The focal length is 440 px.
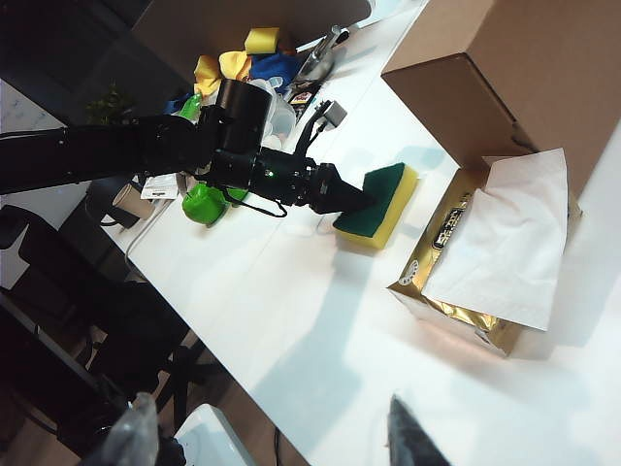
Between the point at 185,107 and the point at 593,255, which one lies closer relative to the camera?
the point at 593,255

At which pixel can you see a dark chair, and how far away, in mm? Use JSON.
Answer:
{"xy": [98, 321], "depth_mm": 1739}

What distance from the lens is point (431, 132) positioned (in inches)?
15.24

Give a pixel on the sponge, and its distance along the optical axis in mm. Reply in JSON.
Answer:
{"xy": [378, 203], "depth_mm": 520}

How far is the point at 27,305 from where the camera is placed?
329.1 cm

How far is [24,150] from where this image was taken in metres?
0.392

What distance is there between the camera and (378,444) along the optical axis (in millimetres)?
370

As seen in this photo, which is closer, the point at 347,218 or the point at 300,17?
the point at 347,218

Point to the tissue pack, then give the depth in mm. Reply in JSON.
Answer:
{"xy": [485, 263], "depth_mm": 323}

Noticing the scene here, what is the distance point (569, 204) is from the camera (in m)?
0.338

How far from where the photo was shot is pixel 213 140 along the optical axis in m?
0.467

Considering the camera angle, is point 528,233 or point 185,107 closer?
point 528,233

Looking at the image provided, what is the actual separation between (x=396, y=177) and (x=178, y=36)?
3.827 feet

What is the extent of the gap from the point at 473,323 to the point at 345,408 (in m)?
0.167

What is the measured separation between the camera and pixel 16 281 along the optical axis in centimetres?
326.0

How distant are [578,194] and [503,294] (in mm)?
129

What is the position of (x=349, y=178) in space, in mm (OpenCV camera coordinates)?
(49, -78, 645)

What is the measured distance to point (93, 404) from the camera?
0.461 metres

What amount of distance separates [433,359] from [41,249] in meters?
1.624

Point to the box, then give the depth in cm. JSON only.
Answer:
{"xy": [505, 79], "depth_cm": 29.9}

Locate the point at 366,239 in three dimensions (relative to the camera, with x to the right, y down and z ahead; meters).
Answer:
(0.058, 0.009, 0.505)
